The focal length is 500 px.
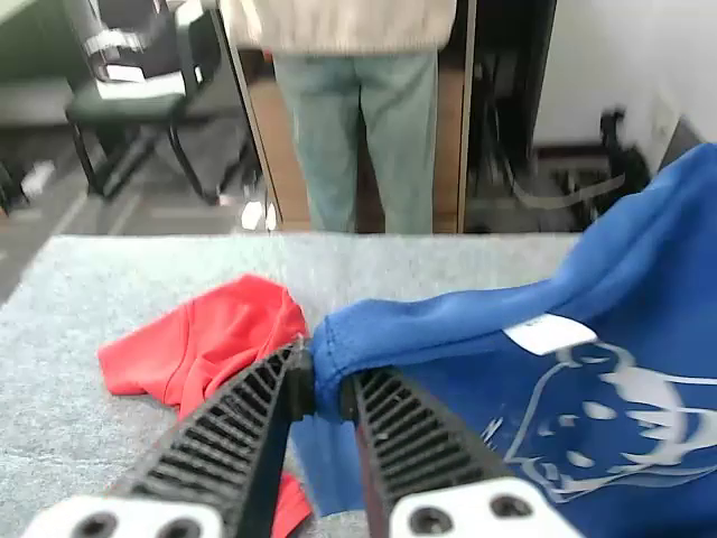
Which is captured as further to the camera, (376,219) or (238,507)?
(376,219)

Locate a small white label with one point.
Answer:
(549, 333)

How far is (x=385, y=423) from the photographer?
97 mm

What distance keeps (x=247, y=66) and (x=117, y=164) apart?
124.4 cm

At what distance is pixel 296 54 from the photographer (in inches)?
38.87

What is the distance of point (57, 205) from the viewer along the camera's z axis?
2205mm

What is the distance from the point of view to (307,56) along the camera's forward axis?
98.5cm

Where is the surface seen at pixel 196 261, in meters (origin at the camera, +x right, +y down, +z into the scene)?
(-0.209, -0.013, 0.661)

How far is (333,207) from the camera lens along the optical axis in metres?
1.255

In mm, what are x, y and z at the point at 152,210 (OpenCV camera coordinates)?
(-831, -249, 2067)

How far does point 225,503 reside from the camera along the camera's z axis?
0.077 meters

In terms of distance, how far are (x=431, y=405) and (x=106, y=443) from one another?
1.574 ft

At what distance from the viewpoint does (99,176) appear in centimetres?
214.8

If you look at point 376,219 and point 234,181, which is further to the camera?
point 234,181

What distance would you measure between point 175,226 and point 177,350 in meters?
1.545

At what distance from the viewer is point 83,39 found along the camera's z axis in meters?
1.935

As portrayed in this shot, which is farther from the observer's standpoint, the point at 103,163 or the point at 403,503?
the point at 103,163

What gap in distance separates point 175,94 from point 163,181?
0.490m

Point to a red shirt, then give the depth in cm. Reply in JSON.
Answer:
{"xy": [202, 335], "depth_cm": 53.5}
